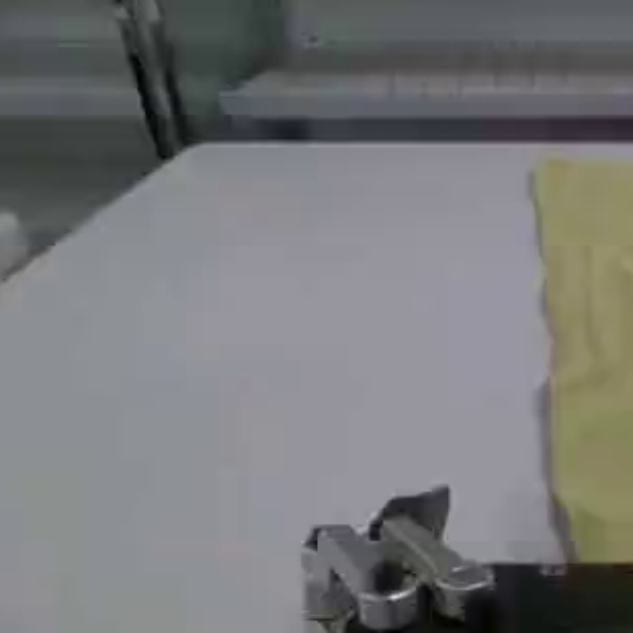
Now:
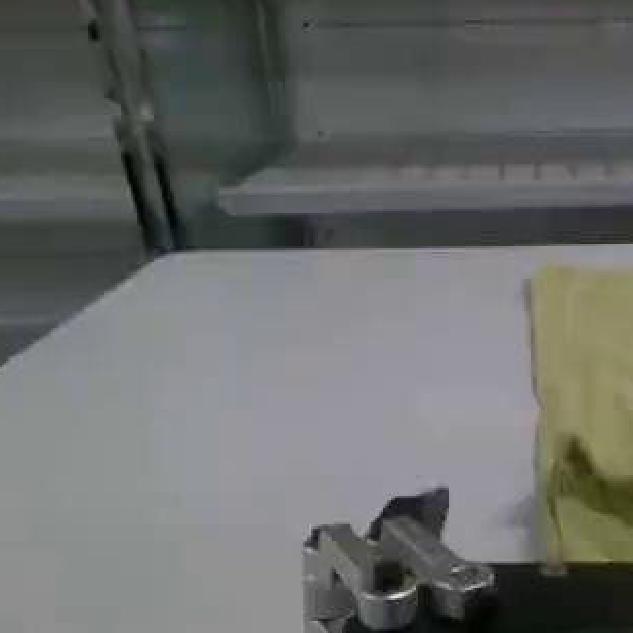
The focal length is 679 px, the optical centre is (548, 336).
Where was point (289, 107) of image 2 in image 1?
[284, 11]
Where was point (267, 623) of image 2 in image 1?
[349, 403]
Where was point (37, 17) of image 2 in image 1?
out of view
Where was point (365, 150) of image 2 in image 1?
[362, 57]
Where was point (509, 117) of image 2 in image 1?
[503, 27]
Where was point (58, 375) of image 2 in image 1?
[127, 239]
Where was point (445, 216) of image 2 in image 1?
[440, 126]
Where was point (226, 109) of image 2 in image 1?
[224, 10]
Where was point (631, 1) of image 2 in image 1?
out of view
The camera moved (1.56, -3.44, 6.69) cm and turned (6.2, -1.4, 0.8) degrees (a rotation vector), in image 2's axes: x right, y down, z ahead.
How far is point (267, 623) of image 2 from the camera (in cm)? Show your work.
Same point in image 1: (349, 403)
Lens distortion: small
With the camera's turn undone = (349, 403) rotated by (-6.2, 1.4, -0.8) degrees = (365, 480)
Parallax in y = 480 - 623 = -143 px
Pixels from centre = 480 - 336 = 144 px
Depth = (focal length * move down - pixels from centre * move ahead) / parallax = (679 * (-3.44) - 144 * 6.69) / (-143) = (-2335.76 - 963.36) / (-143) = -3299.12 / (-143) = 23.1 cm
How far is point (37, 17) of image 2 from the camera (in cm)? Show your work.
Same point in image 1: out of view, so can't triangulate
Estimated depth ~ 121.2 cm
